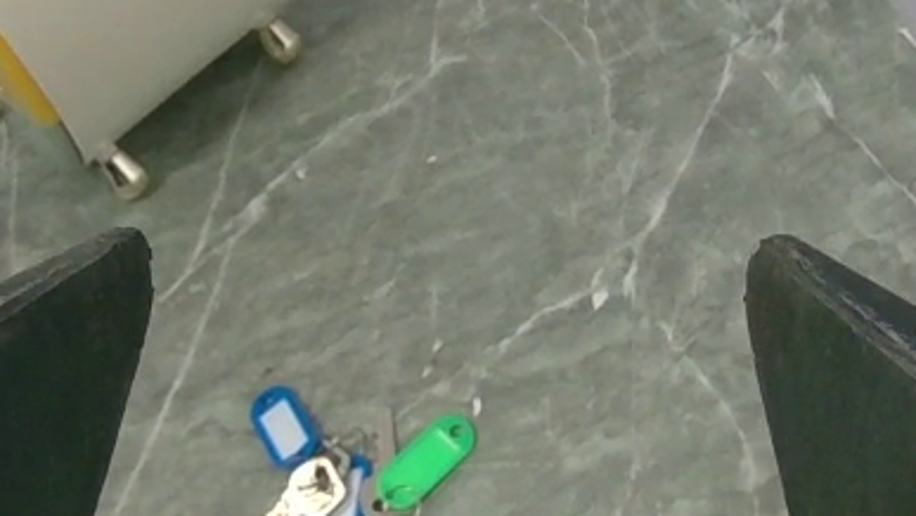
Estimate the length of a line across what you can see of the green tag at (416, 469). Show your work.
Real size ≈ 5.6 cm
Opposite edges: (373, 513), (468, 417)
Size in the image = √((468 − 373)² + (513 − 417)²) = 135 px
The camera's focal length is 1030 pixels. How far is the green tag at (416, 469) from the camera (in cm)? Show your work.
Distance = focal length × real size ÷ size in the image = 1030 × 5.6 ÷ 135 = 42.7 cm
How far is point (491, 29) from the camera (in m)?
0.624
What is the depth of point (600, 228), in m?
0.504
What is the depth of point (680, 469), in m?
0.412
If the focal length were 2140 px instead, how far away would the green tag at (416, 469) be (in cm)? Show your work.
Distance = focal length × real size ÷ size in the image = 2140 × 5.6 ÷ 135 = 88.8 cm
